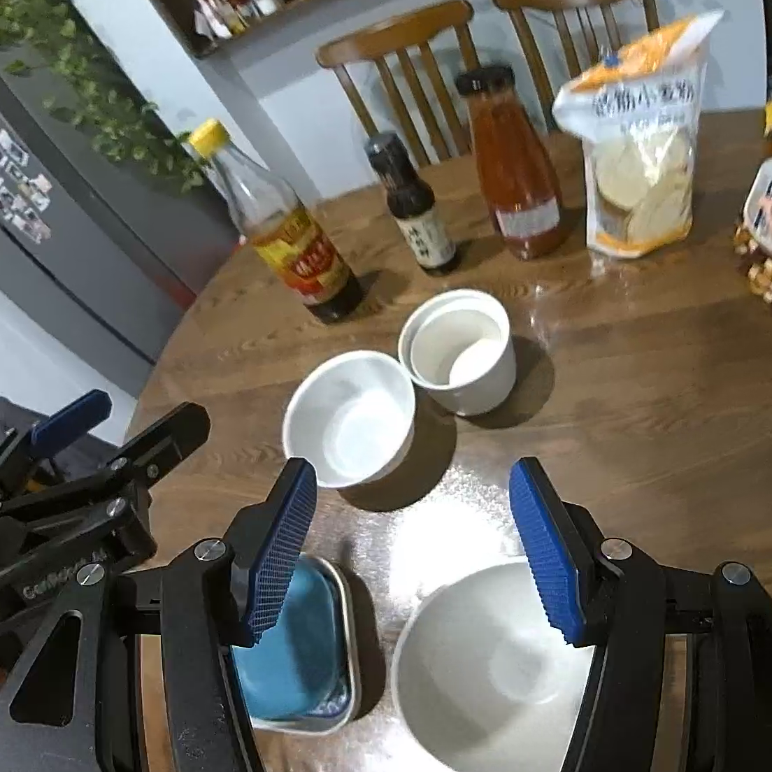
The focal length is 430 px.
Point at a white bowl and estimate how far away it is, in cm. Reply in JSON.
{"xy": [349, 417], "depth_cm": 37.6}
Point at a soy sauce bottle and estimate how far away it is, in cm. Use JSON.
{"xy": [412, 205], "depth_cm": 37.3}
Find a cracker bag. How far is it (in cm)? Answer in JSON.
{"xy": [633, 108], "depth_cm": 26.5}
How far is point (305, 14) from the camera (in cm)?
97.0
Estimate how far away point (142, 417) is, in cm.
52.7
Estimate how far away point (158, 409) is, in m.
0.519
